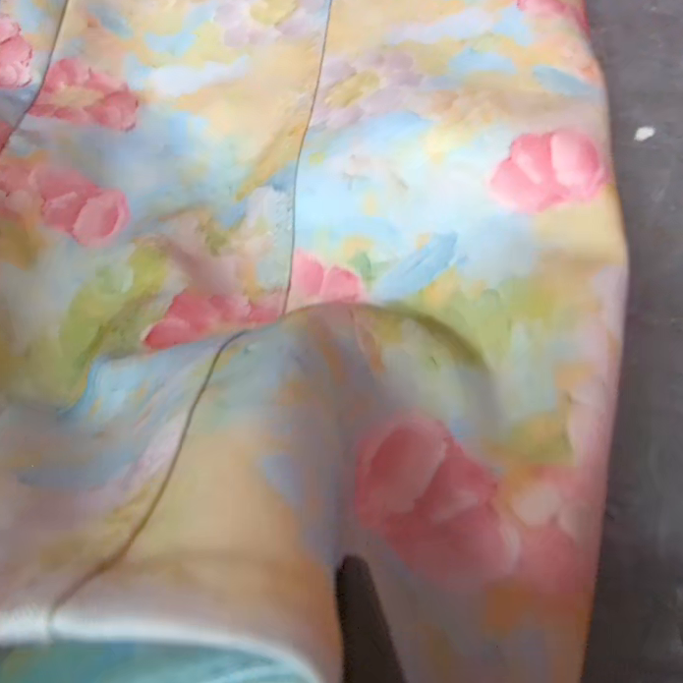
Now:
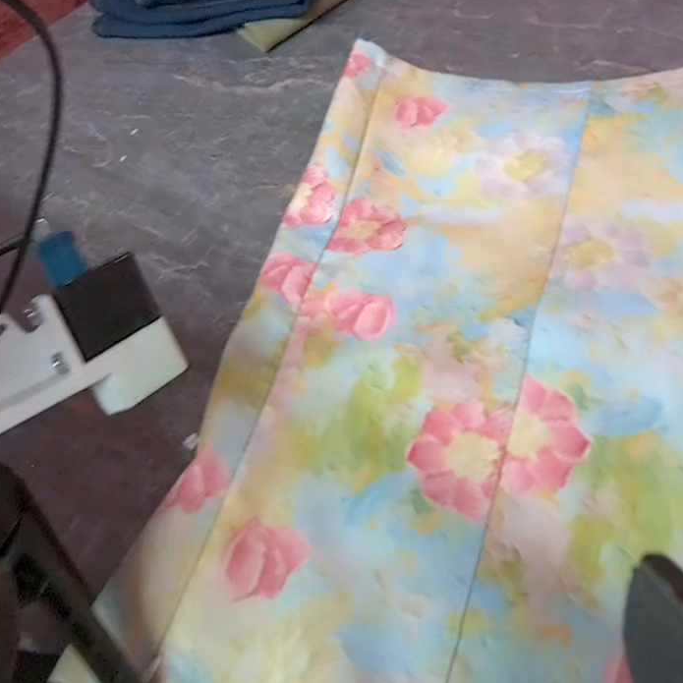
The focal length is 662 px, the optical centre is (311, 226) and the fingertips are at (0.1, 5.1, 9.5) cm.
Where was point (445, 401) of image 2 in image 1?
[198, 290]
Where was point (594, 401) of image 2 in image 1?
[381, 266]
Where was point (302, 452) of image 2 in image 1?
out of view
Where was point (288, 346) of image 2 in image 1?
out of view
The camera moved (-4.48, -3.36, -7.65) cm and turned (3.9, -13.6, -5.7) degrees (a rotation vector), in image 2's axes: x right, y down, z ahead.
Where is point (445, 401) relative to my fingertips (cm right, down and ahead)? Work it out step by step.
In image 1: (198, 290)
Lens distortion: small
Corrected for the turn = (198, 290) rotated by (-3.9, 13.6, 5.7) degrees = (348, 331)
Shift in x = 348 - 445 = -97 px
Pixels from centre = 348 - 311 = 37 px
Depth = (focal length × move right - pixels from centre × move ahead) / shift = (662 × (-4.48) - 37 × (-7.65)) / (-97) = (-2965.76 - (-283.05)) / (-97) = -2682.71 / (-97) = 27.7 cm
Right of the camera ≈ 5.6 cm
Down from the camera ≈ 6.8 cm
Offset = (right, down, depth) - fingertips = (5.6, 6.8, 27.7) - (0.1, 5.1, 9.5) = (5.5, 1.7, 18.2) cm
Between the fingers? no
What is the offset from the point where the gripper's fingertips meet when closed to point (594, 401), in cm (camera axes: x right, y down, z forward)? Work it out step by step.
In image 1: (381, 266)
Lens distortion: small, but non-square pixels can throw off triangulation
Depth ≈ 26.3 cm
Right of the camera ≈ 11.2 cm
Down from the camera ≈ 6.5 cm
Offset = (right, down, depth) - fingertips = (11.2, 6.5, 26.3) - (0.1, 5.1, 9.5) = (11.1, 1.4, 16.8) cm
Between the fingers? no
